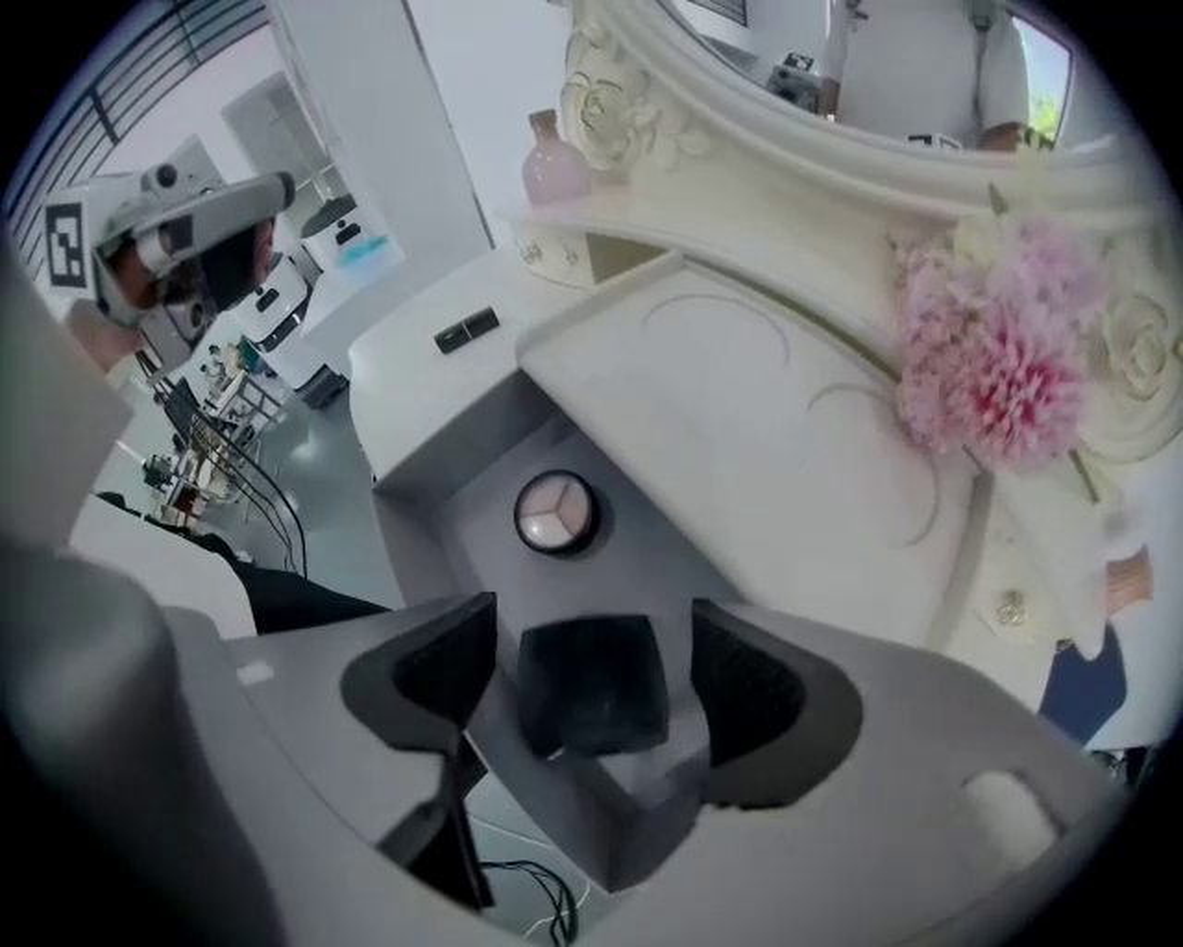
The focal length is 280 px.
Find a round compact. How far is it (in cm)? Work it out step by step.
Location: (557, 511)
Edges: (556, 470), (556, 555)
Apparent span = 555 - 470 = 85 px
Physical span ~ 5.0 cm
Depth = focal length * physical span / apparent span = 280 * 5.0 / 85 = 16.5 cm
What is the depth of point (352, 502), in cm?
130.8
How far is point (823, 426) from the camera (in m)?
0.106
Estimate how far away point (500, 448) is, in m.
0.192
